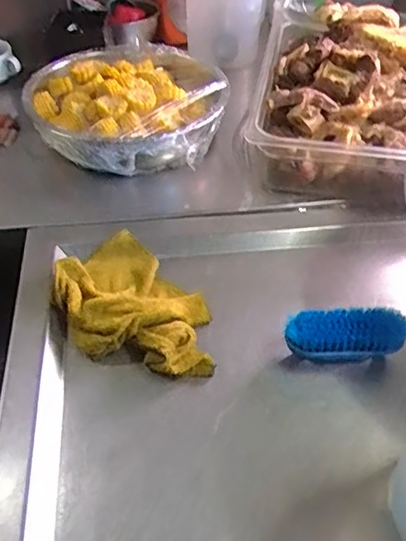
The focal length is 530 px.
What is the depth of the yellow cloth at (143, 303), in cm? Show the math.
Opposite edges: (64, 256), (202, 377)
True size ≈ 21.0 cm
Size in pixels = √((202 − 64)² + (377 − 256)²) = 184 px
Depth = focal length × true size ÷ size in pixels = 530 × 21.0 ÷ 184 = 60.5 cm
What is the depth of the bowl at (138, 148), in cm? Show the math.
Opposite edges: (23, 110), (229, 91)
True size ≈ 33.6 cm
Size in pixels = √((229 − 23)² + (110 − 91)²) = 207 px
Depth = focal length × true size ÷ size in pixels = 530 × 33.6 ÷ 207 = 86.0 cm
